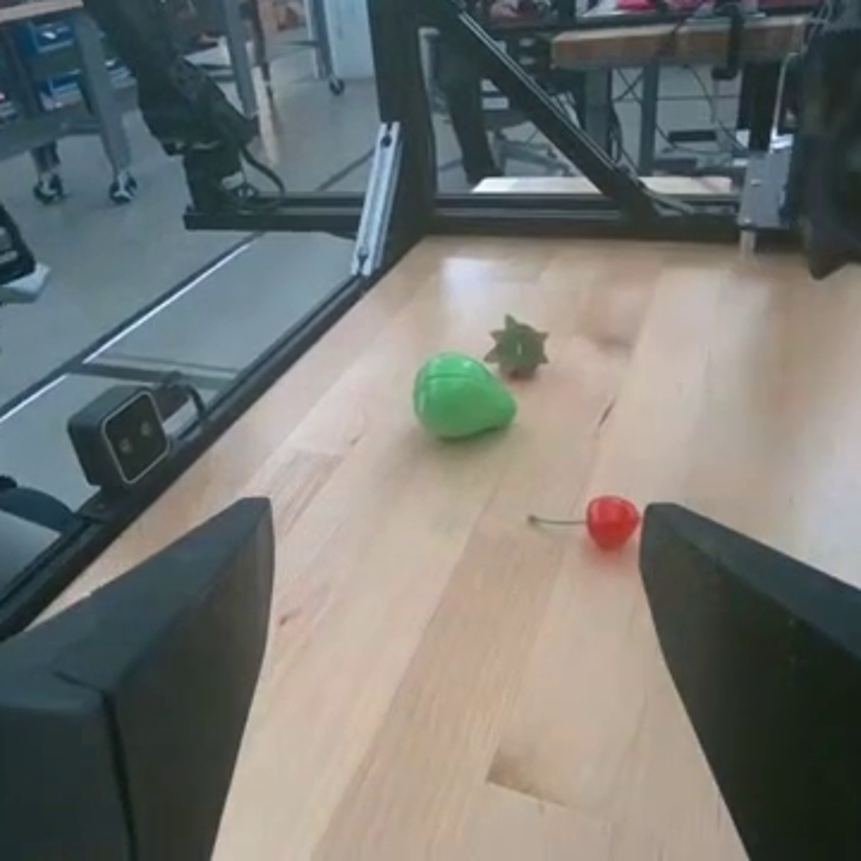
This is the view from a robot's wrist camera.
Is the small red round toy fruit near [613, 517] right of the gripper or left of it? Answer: right
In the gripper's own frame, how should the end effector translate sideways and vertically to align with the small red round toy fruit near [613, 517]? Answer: right: 0.096 metres, then down: 0.111 metres
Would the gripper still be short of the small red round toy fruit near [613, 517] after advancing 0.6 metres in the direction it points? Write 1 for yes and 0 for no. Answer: 0
